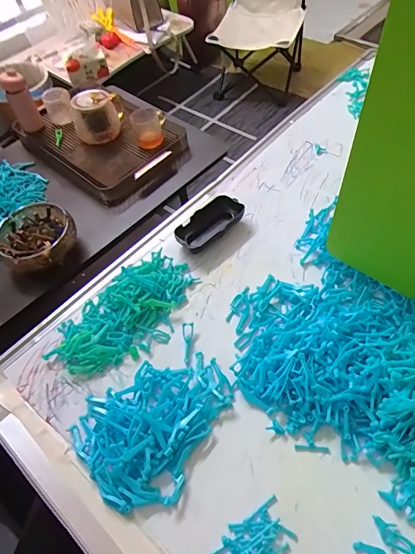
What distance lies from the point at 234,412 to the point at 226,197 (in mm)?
314

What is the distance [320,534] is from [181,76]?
5.930 ft

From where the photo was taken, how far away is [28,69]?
5.007 feet

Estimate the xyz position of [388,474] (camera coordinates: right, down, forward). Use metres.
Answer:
(0.175, 0.191, 0.381)

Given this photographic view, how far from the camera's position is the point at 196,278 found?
538 mm

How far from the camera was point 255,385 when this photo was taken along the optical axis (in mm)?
435

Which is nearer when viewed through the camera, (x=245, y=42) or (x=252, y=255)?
(x=252, y=255)

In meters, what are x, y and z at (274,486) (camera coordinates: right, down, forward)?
(0.065, 0.204, 0.383)

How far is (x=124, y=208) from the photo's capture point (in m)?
0.804

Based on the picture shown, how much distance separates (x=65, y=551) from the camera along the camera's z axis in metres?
0.497

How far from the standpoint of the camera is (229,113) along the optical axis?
1.643 meters

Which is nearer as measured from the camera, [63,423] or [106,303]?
[63,423]

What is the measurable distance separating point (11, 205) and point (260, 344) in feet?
2.123

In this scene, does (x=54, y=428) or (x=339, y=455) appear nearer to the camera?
(x=339, y=455)

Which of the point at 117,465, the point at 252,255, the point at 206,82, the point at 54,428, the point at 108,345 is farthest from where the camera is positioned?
the point at 206,82

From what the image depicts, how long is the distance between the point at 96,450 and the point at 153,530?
9.5 centimetres

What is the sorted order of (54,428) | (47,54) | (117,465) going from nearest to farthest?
(117,465) → (54,428) → (47,54)

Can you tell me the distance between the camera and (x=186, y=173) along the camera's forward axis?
844 mm

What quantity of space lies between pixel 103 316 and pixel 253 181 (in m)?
0.327

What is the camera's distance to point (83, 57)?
52.37 inches

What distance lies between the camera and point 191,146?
34.23 inches

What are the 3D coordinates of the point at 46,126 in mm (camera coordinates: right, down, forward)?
(-373, -349, 914)

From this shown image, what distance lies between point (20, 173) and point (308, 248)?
68.9 cm
